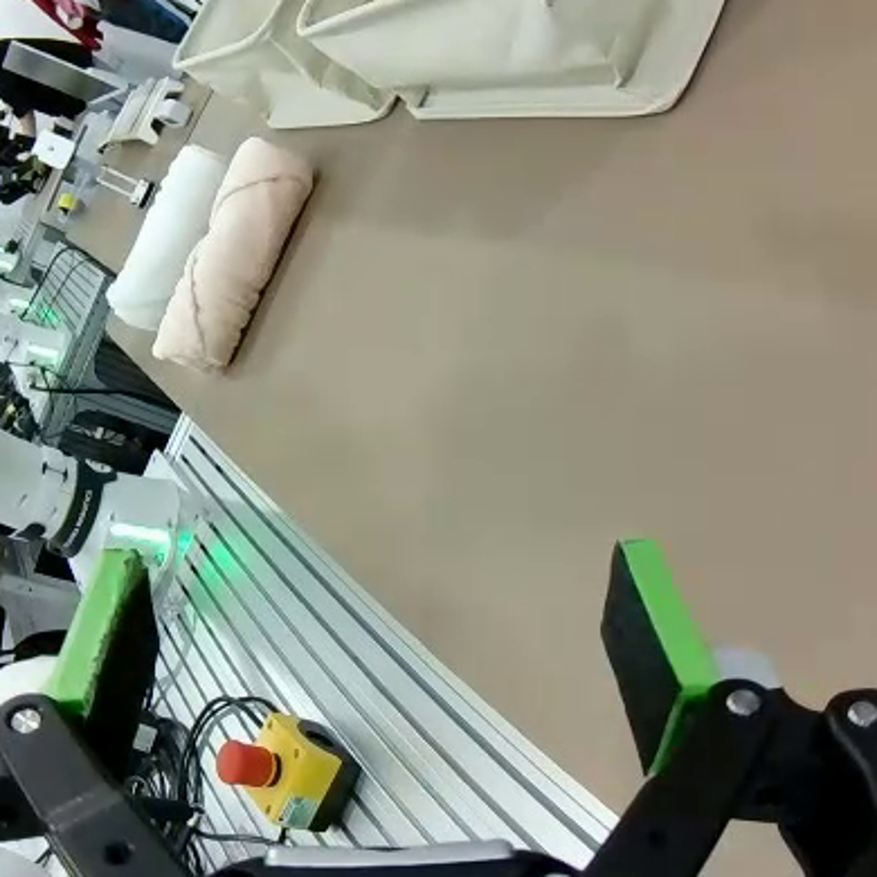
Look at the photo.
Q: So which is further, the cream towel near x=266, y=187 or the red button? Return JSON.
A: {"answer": "cream towel"}
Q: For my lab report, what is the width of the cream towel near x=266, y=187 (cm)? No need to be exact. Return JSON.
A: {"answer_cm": 7}
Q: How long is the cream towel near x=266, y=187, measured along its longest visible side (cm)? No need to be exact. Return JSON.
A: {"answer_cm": 21}
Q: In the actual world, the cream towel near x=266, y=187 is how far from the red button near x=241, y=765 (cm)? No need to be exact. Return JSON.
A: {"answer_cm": 49}
